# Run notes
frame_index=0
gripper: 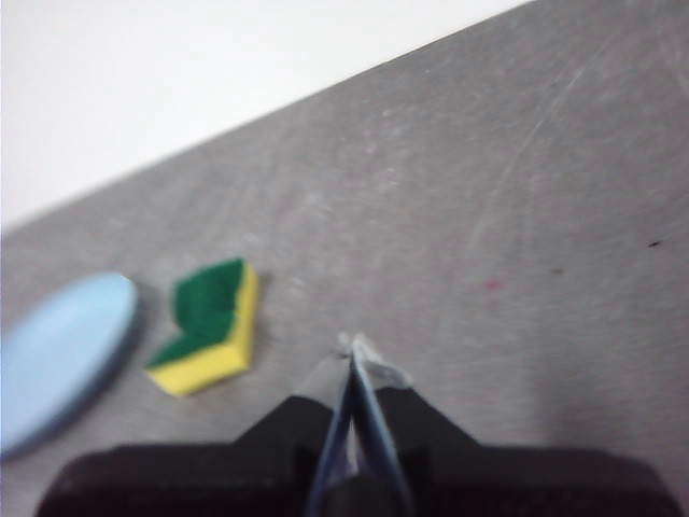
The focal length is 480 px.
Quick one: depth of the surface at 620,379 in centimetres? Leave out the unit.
21.9
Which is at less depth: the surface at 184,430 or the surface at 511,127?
surface at 184,430
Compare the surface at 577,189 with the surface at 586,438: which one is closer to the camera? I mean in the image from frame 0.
surface at 586,438
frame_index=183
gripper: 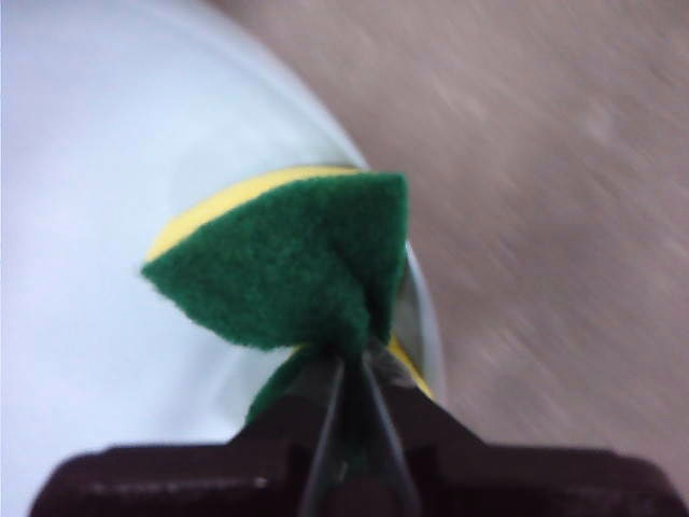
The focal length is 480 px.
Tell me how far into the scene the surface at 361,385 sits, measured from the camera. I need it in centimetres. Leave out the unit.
10.9
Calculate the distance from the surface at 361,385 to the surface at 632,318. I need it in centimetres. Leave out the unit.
22.2
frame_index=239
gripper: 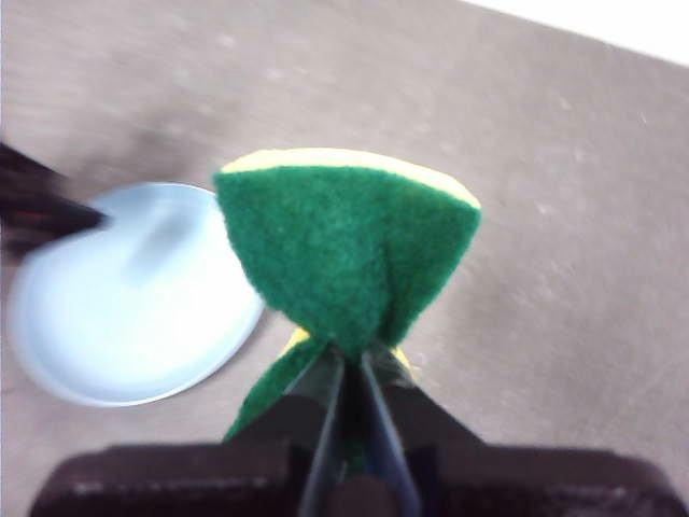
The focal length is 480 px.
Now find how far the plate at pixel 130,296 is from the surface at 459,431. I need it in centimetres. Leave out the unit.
38.6
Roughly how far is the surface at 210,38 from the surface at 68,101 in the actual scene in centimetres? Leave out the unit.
16.9
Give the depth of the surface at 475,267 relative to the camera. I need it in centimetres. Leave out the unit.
44.0
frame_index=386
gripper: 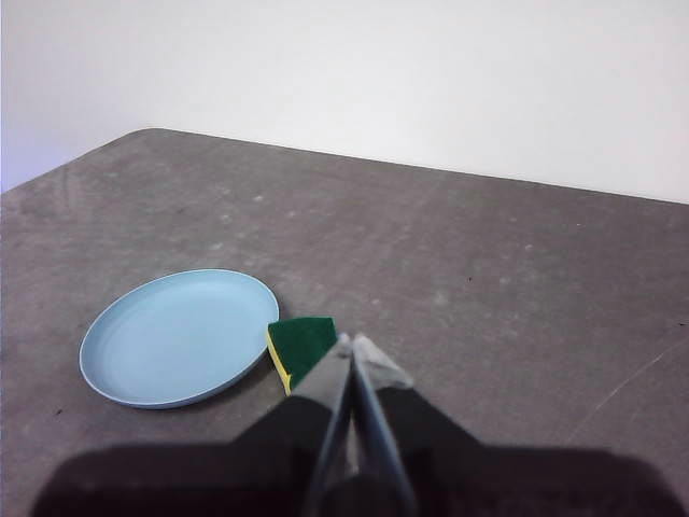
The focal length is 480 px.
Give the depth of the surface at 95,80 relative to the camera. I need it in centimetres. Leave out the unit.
100.8
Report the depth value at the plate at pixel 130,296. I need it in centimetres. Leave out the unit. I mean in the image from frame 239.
41.1
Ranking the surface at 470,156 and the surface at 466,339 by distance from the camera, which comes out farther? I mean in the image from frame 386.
surface at 470,156
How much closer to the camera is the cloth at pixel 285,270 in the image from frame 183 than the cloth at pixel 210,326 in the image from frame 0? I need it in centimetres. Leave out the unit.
21.5
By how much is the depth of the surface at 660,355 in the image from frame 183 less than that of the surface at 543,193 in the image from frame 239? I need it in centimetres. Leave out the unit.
21.1
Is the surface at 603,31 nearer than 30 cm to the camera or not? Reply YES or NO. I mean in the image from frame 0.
NO
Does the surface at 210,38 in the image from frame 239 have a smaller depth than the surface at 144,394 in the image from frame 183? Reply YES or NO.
NO
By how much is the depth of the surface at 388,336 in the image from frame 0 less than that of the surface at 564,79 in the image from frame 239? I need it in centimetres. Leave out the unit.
24.8
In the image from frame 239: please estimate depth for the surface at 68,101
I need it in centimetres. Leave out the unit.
51.2
